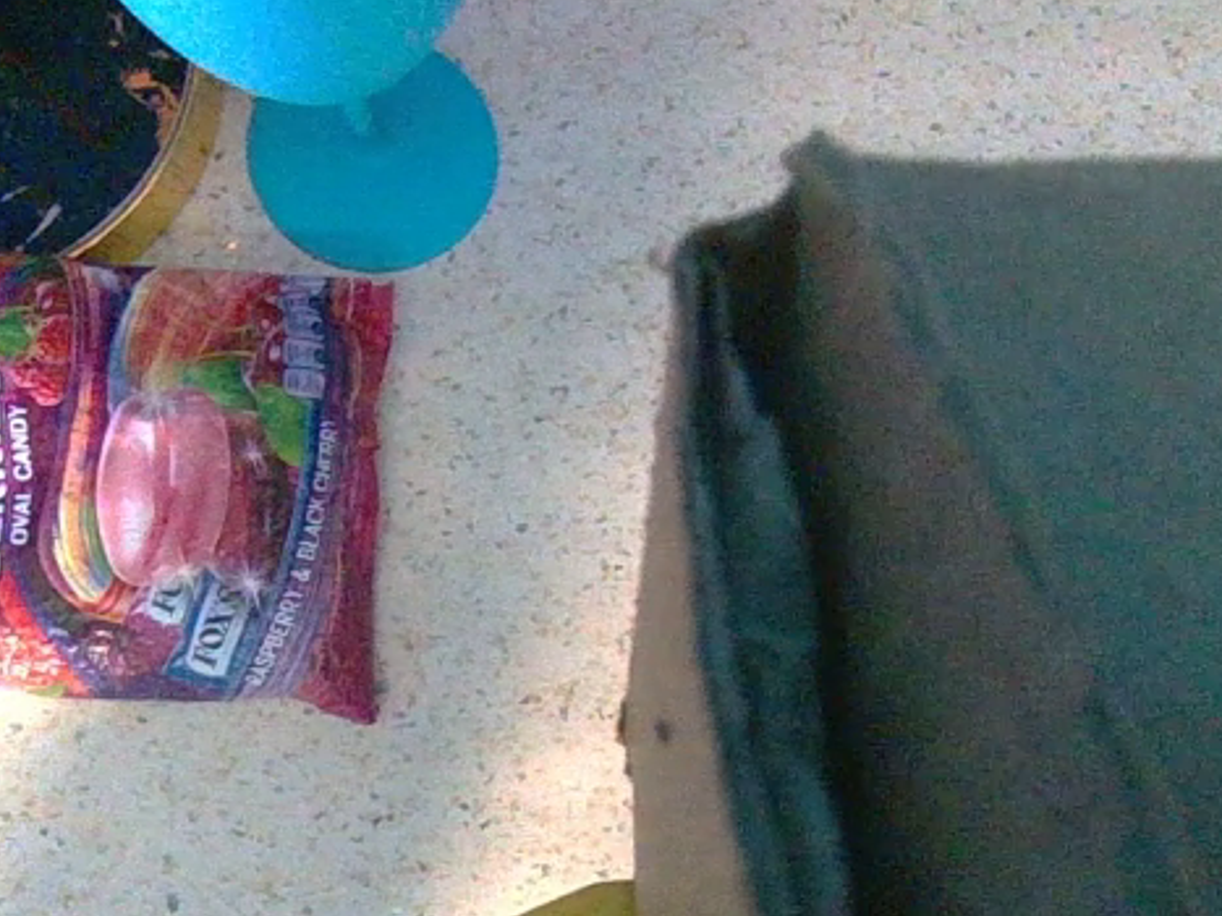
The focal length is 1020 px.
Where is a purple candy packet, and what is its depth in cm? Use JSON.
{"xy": [79, 506], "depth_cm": 25.6}
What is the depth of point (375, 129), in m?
0.307
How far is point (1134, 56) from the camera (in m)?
0.341
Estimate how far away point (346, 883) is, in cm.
29.8
